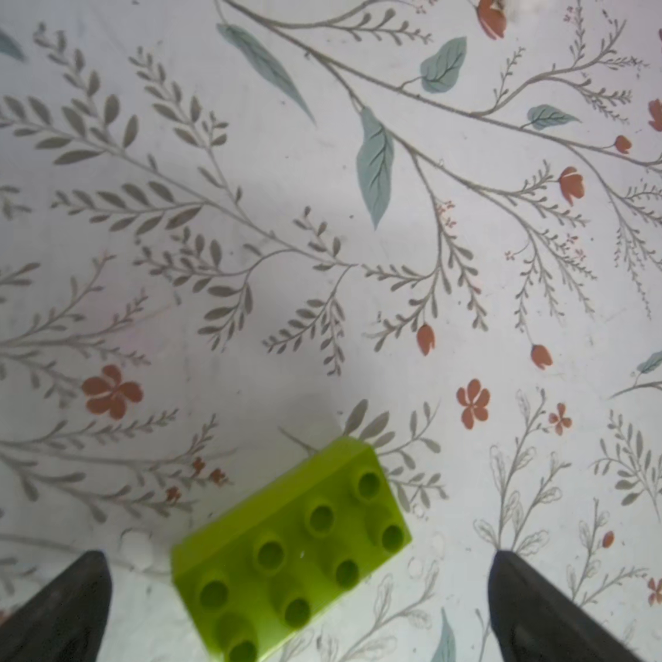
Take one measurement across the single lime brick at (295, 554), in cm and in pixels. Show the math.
True span ≈ 5.9 cm
Edge pixels: (193, 621), (392, 492)
Span in the image = √((392 - 193)² + (621 - 492)²) = 237 px
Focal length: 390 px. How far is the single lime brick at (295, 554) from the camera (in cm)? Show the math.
Depth = focal length × true span / span in the image = 390 × 5.9 / 237 = 9.7 cm
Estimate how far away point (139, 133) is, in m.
0.11
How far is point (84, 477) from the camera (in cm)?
10.5
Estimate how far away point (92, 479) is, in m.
0.10
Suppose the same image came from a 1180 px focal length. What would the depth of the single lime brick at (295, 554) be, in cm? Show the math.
Depth = focal length × true span / span in the image = 1180 × 5.9 / 237 = 29.4 cm
